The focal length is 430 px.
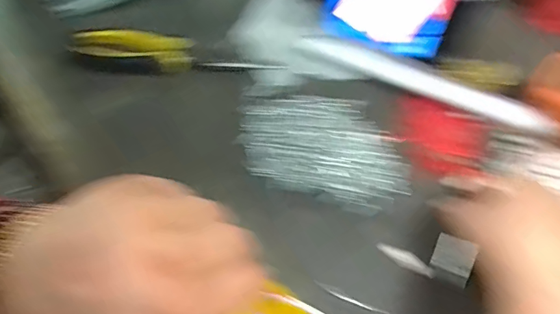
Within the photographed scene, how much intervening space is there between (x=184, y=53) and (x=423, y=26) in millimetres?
229

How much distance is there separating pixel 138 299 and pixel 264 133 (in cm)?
21.9

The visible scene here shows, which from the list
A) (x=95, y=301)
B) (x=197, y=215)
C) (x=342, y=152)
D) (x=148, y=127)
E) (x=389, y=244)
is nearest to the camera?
(x=95, y=301)

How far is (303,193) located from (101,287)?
7.81 inches

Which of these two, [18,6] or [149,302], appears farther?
[18,6]

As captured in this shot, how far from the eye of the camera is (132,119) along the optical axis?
1.432 ft

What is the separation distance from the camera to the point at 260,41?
42.3cm

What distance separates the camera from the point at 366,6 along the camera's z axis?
0.43m

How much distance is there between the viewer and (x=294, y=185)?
351mm

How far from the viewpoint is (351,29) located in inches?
17.26

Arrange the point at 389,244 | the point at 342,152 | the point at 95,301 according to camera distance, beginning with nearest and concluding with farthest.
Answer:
the point at 95,301
the point at 389,244
the point at 342,152

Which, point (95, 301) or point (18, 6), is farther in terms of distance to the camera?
point (18, 6)

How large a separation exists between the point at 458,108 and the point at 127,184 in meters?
0.32

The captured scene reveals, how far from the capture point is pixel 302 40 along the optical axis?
16.38 inches

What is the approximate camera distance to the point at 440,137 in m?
0.38

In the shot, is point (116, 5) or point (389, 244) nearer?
point (389, 244)

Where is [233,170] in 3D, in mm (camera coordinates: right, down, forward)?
(-39, 12, 355)

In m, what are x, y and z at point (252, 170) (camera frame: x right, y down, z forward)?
(-0.023, 0.012, 0.354)

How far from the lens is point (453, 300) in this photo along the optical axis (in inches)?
11.81

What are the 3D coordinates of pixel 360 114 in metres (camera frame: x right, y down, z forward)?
(0.072, -0.038, 0.380)

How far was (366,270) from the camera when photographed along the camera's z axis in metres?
0.32

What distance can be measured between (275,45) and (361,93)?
0.10 m

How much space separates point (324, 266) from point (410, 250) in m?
0.07
